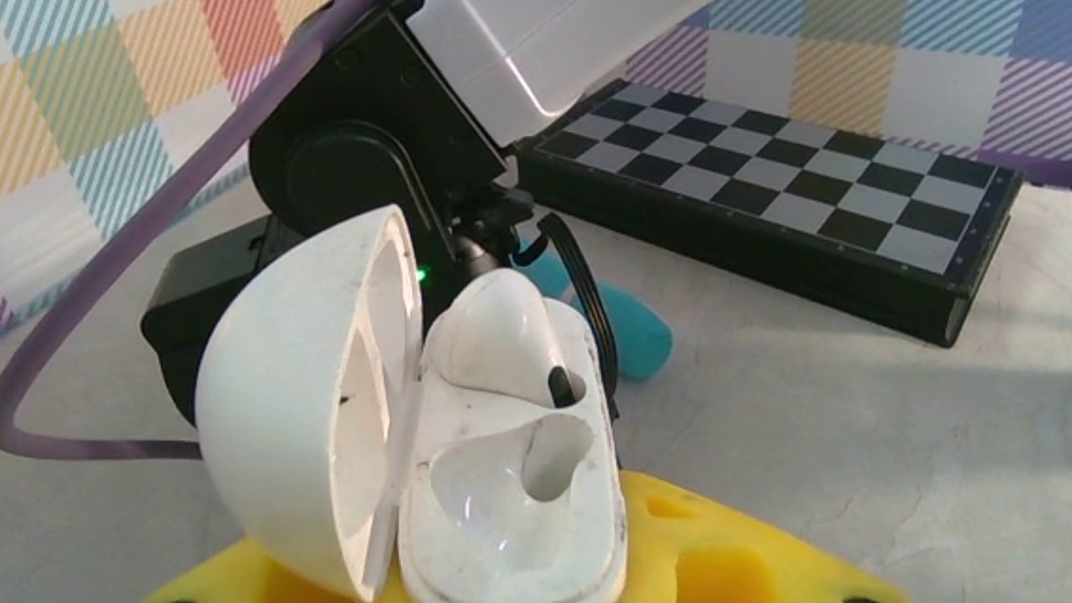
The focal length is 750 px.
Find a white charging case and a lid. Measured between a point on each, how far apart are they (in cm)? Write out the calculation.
White charging case: at (290, 445), depth ≈ 5.6 cm
Lid: at (307, 388), depth ≈ 5.9 cm
Offset in the image plane ≈ 0.4 cm
Depth offset = 5.9 − 5.6 = 0.3 cm
Distance = √(offset in the image plane² + depth offset²) = √(0.4² + 0.3²) = 0.5 cm
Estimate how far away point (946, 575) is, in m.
0.340
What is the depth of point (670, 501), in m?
0.079
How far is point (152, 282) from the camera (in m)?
0.581
